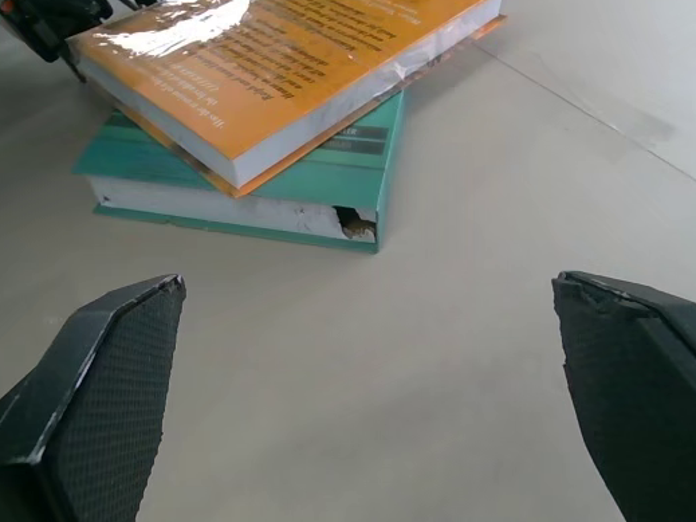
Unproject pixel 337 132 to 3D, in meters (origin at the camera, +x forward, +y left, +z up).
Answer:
(0.276, 0.006, 0.068)

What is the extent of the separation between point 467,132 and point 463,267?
0.339ft

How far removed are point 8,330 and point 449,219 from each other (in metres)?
0.22

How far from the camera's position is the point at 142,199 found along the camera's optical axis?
0.28 m

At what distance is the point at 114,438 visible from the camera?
0.07 m

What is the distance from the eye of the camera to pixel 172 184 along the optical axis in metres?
0.27

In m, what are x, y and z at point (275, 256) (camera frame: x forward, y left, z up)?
(0.262, 0.036, 0.002)

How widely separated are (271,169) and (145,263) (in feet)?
0.27

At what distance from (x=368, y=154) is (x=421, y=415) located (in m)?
0.13

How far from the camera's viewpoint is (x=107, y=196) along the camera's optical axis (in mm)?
287

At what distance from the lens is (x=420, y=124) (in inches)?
12.65

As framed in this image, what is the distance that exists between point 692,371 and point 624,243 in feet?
0.68

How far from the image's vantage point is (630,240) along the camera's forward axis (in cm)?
25.4

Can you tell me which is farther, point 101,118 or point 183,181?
point 101,118

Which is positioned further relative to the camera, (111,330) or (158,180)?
(158,180)

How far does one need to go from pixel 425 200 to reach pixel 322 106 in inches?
2.86

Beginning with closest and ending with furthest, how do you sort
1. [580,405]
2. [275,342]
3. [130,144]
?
1. [580,405]
2. [275,342]
3. [130,144]

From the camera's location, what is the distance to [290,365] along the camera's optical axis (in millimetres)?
221

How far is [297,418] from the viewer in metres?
0.20

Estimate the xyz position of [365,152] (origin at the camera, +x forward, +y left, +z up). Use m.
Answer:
(0.268, -0.009, 0.055)

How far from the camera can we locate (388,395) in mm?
208

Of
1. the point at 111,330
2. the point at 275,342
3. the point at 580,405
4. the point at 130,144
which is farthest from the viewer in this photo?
the point at 130,144

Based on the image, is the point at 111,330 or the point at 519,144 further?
the point at 519,144
